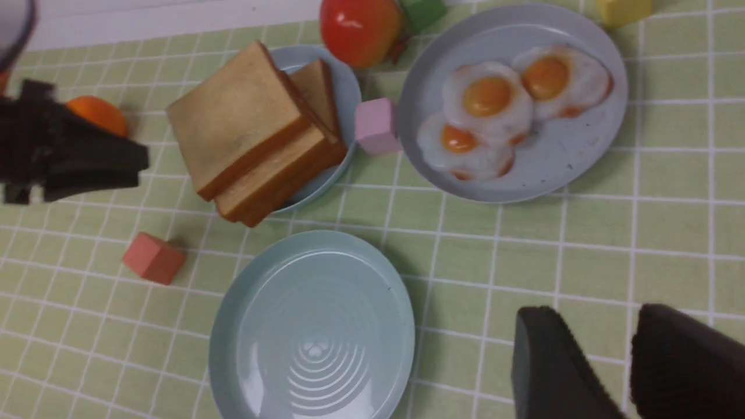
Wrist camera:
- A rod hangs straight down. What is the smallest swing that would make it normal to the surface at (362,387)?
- 1°
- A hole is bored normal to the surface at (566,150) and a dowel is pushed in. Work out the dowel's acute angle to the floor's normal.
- 5°
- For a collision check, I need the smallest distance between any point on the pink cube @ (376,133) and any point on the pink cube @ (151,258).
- 21 cm
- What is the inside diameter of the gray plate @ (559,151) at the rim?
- 18 cm
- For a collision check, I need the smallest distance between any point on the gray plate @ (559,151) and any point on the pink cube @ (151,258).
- 25 cm
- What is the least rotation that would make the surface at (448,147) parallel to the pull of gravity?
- 82°
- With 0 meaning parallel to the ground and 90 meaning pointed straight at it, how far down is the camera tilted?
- 58°
